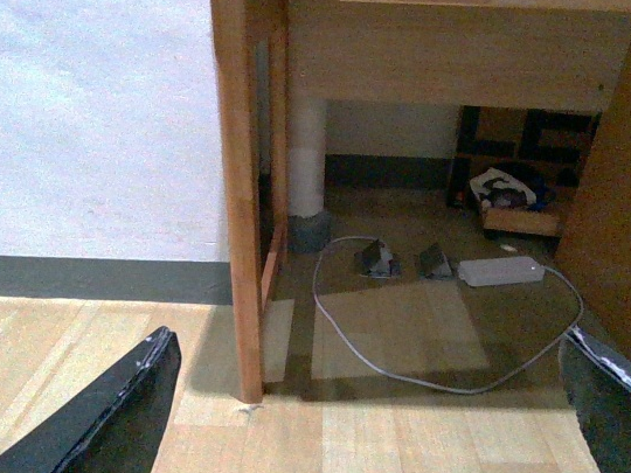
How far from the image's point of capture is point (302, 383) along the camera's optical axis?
2.610 ft

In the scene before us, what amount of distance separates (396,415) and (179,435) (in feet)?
1.116

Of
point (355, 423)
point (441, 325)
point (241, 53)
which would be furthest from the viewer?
point (441, 325)

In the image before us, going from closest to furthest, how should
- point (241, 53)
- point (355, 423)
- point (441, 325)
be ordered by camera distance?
point (241, 53), point (355, 423), point (441, 325)

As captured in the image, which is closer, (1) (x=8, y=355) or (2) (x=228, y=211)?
(2) (x=228, y=211)

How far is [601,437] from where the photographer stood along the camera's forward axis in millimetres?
84

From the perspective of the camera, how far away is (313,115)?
39.47 inches

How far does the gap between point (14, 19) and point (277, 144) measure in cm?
47.8

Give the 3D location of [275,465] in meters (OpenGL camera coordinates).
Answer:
(-0.058, -0.331, -0.664)

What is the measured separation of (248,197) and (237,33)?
0.609 feet

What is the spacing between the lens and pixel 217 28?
471mm

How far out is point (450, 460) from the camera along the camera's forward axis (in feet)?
2.188

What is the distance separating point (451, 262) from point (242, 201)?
2.151 feet

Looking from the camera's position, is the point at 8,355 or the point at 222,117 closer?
the point at 222,117

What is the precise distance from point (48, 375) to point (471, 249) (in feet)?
3.036

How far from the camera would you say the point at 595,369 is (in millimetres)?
85

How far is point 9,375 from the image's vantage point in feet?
2.695

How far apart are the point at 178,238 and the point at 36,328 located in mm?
320

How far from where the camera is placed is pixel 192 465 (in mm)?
660

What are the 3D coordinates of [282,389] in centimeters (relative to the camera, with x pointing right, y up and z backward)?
(-5.6, -25.9, -78.4)

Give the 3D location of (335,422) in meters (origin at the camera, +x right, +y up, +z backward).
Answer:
(0.033, -0.294, -0.729)

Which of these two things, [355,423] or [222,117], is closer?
[222,117]

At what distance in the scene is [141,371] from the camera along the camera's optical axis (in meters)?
0.084
